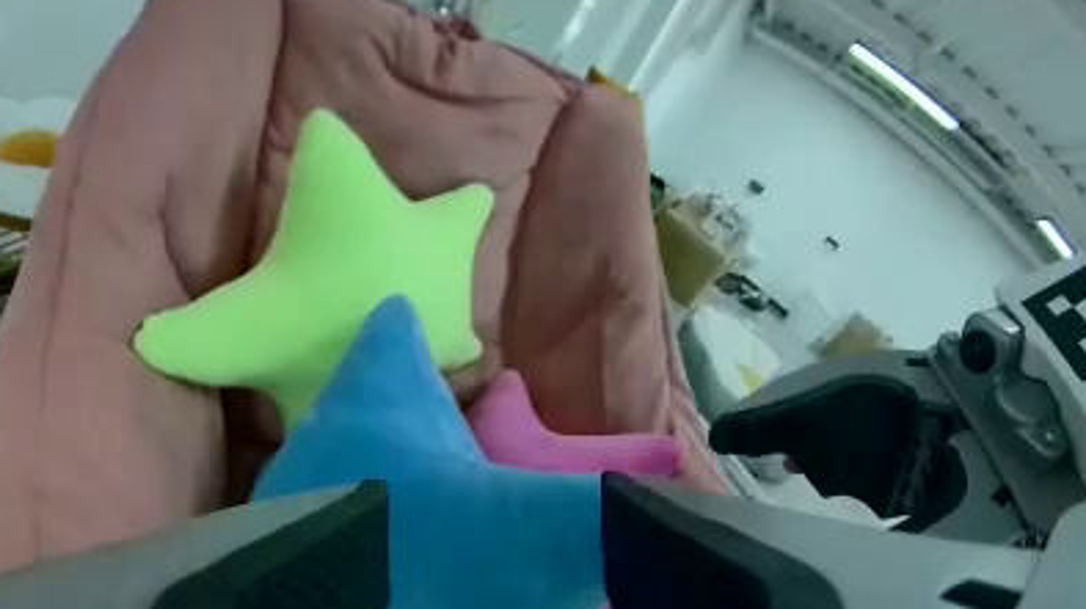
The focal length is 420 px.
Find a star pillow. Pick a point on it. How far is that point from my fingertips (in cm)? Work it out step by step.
Where the fingertips would meet: pixel (516, 469), depth ~ 11.0 cm
Star pillow: pixel (354, 243), depth ~ 32.6 cm
Forward = object depth - fingertip depth = 32.6 - 11.0 = 21.6 cm
Right of the fingertips ~ -11.5 cm
Down from the fingertips ~ -8.0 cm
Total distance = sqrt(forward**2 + right**2 + down**2) = sqrt(21.6**2 + (-11.5)**2 + (-8.0)**2) = 25.7 cm
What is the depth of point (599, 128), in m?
0.56
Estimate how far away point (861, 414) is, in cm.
14.9
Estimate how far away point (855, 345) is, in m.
3.57
